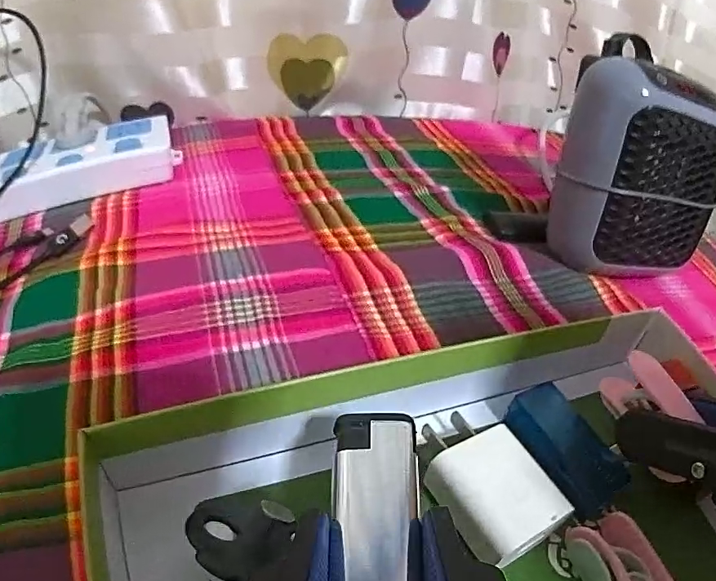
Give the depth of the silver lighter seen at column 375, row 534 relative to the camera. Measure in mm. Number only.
108
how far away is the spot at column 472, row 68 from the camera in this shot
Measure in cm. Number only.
45.2
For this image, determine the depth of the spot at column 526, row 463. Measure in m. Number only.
0.148
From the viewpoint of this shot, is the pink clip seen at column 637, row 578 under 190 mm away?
Yes.
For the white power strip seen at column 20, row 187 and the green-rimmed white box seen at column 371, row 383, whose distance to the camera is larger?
white power strip
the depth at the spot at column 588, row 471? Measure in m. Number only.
0.153
